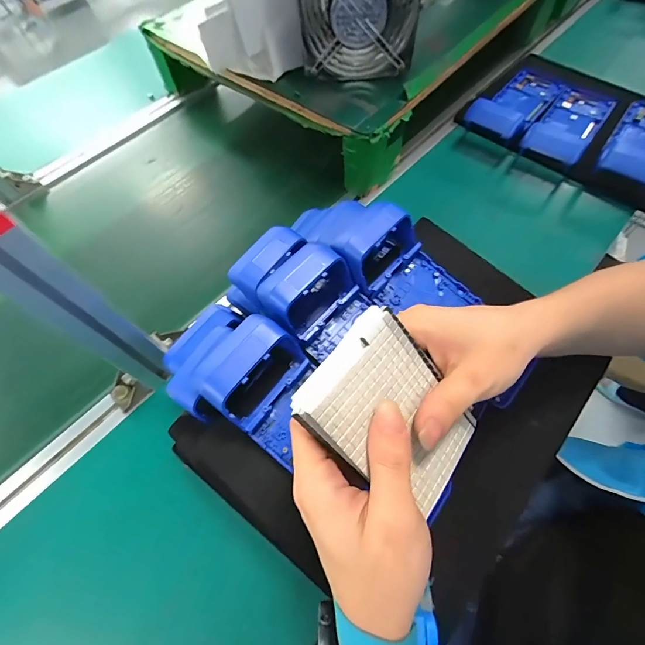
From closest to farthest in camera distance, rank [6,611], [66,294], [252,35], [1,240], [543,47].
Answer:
[1,240] → [66,294] → [6,611] → [252,35] → [543,47]

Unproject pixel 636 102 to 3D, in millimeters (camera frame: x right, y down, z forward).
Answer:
(515, -360, 588)

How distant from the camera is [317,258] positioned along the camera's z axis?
0.331 metres

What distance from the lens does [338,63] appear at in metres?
0.500

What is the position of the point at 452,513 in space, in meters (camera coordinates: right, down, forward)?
(0.155, 0.227, 0.426)

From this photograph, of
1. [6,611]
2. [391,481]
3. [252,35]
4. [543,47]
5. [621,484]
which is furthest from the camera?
[543,47]

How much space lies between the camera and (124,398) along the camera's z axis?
0.415m

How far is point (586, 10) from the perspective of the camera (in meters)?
0.759

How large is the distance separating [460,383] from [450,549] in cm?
30.0

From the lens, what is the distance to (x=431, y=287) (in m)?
0.374

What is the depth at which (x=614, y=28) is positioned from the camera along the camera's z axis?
715mm

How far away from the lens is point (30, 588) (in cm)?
38.7

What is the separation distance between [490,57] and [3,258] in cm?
79.2

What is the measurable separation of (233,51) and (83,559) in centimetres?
68.7

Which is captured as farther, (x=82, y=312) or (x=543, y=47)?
(x=543, y=47)

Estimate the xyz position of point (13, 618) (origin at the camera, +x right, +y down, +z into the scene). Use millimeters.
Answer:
(-319, 306, 370)

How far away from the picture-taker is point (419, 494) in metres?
0.222

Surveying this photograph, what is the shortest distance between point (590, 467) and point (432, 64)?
56.3 centimetres

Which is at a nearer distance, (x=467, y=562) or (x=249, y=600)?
(x=467, y=562)

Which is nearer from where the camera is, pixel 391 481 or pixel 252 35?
pixel 391 481

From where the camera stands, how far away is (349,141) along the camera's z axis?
48.3 centimetres

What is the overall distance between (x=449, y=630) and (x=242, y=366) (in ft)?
1.184

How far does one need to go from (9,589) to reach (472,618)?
488mm
